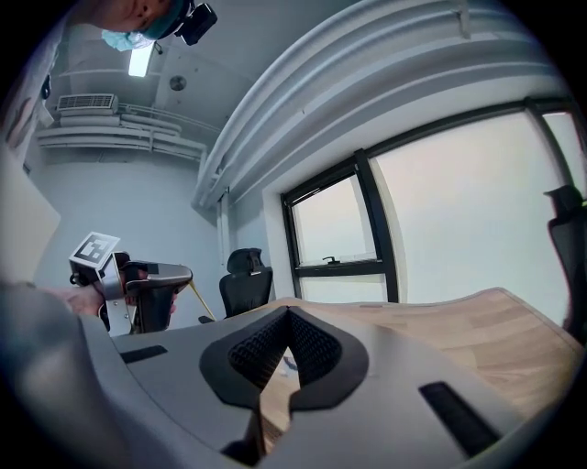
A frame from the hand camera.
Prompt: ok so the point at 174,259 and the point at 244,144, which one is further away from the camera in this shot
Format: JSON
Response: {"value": "point at 174,259"}

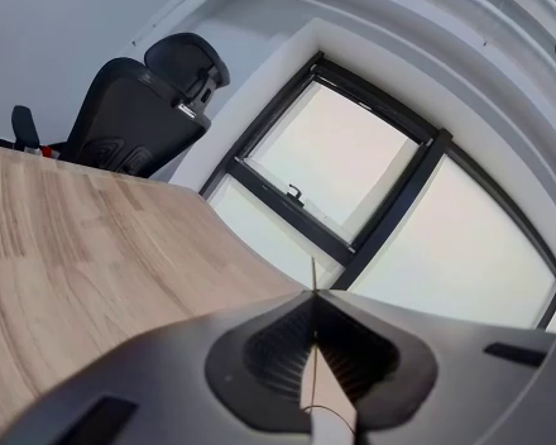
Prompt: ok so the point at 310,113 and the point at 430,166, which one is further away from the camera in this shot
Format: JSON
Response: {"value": "point at 310,113"}

